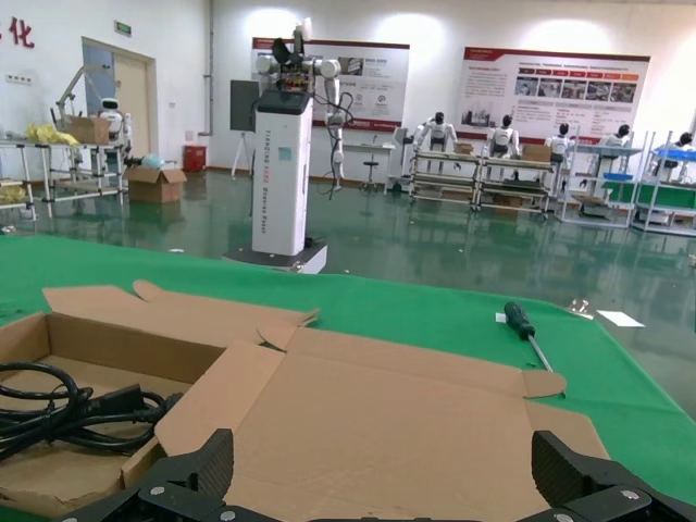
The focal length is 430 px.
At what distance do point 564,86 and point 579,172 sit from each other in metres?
1.233

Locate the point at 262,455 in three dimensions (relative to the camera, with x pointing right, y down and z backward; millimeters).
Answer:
(-66, 144, -319)

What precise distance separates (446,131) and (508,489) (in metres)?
6.107

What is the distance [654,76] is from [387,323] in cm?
694.6

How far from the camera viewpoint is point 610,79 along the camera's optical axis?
5.779 metres

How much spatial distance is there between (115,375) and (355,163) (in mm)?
6374

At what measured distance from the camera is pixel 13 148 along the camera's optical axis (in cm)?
434.3

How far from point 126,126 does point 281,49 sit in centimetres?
347.6

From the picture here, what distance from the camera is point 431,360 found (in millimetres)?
518

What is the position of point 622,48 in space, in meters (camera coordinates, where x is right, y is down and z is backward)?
(3.675, -2.905, -5.683)

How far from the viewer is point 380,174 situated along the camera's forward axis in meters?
6.562

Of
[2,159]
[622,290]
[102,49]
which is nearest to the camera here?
[622,290]

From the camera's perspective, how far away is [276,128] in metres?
2.438

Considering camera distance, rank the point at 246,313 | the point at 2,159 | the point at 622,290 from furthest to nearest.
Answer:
the point at 2,159, the point at 622,290, the point at 246,313

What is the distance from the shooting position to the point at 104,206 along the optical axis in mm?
4720

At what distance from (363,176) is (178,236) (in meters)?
3.437

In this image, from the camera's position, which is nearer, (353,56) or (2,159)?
(2,159)

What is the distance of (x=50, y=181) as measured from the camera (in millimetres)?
4514

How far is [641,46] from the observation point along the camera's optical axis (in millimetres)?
5647

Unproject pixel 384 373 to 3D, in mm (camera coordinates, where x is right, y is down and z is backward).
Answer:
(37, 120, -465)

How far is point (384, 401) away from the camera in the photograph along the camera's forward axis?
40.9 centimetres

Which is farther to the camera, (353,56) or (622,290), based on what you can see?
(353,56)

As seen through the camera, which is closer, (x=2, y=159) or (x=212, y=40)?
(x=2, y=159)
